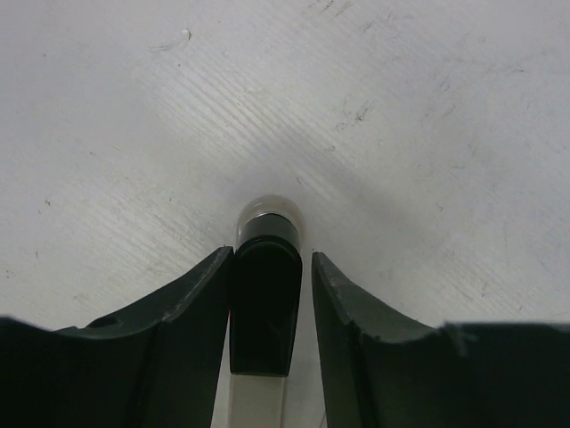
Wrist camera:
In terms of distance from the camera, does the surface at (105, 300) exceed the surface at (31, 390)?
yes
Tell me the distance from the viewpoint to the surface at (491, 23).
0.177 meters
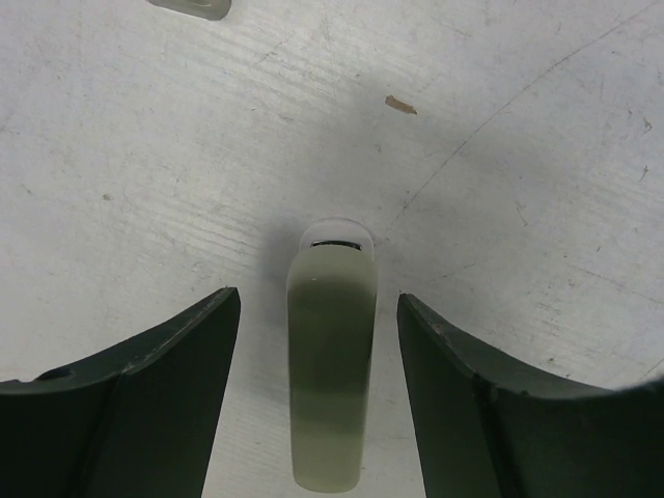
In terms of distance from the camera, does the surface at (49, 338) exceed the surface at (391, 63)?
yes
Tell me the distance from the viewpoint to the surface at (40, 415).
0.051 meters
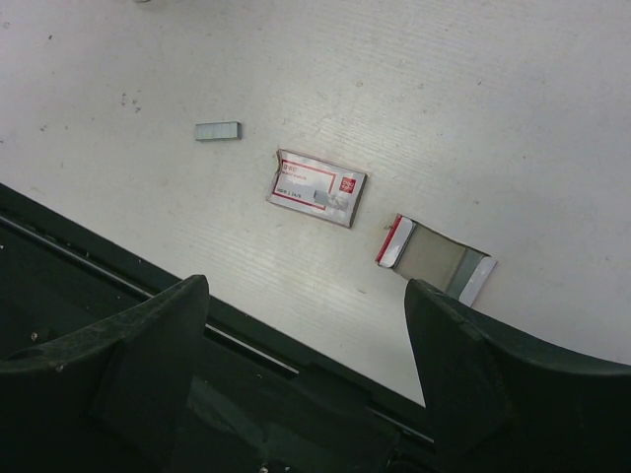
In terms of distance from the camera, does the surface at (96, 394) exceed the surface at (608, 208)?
no
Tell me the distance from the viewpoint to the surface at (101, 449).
0.074 meters
